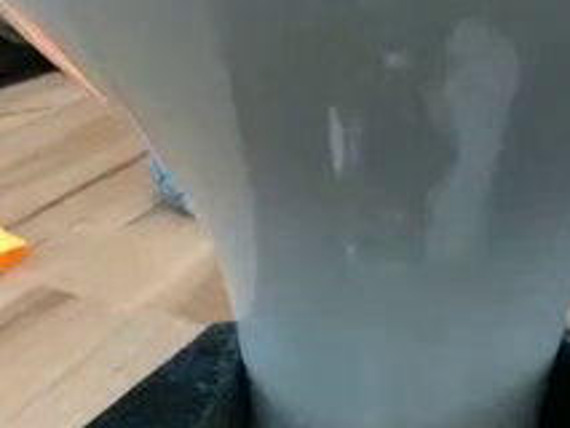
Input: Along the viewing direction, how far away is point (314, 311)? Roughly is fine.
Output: 0.08m.
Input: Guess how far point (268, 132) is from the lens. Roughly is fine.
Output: 0.07m.
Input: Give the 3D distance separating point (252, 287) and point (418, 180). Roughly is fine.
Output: 0.02m.
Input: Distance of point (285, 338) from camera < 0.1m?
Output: Yes.
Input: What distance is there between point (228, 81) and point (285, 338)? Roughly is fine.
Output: 0.03m.
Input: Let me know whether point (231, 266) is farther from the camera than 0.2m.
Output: No.
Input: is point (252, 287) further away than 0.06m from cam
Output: Yes.
